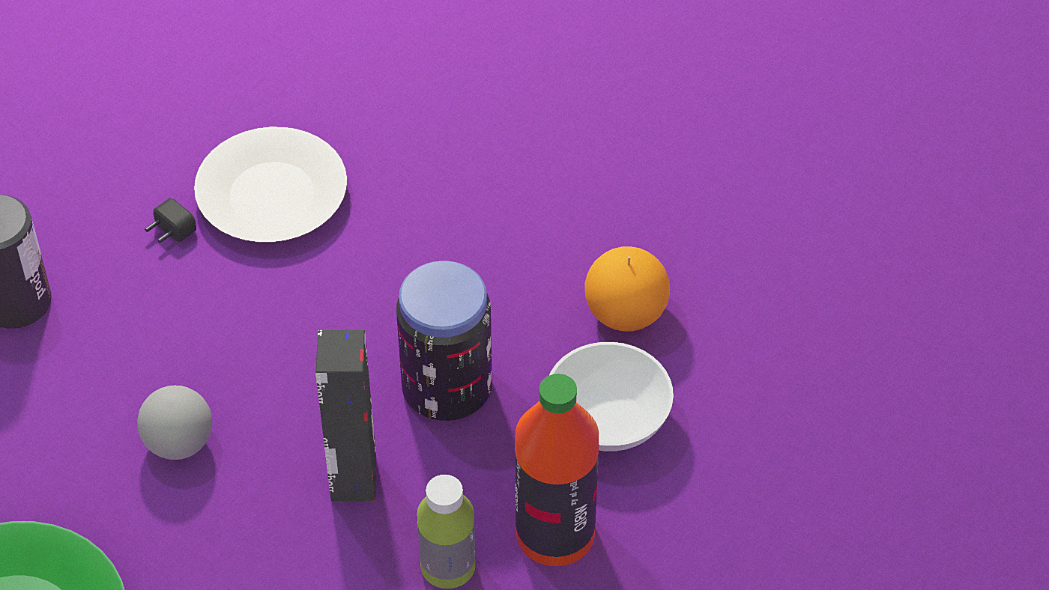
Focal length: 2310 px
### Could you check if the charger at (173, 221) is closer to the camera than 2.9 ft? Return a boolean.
False

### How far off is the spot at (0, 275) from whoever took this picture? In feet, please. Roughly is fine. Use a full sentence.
The spot at (0, 275) sits 7 ft from the camera.

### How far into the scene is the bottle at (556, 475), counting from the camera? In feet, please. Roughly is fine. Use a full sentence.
The z-distance from the camera to the bottle at (556, 475) is 6 ft.

